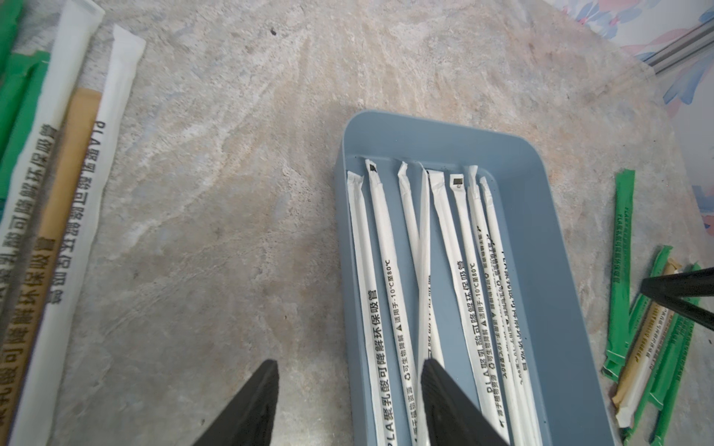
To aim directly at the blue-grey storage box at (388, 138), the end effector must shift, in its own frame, up.
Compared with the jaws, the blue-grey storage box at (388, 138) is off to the right.
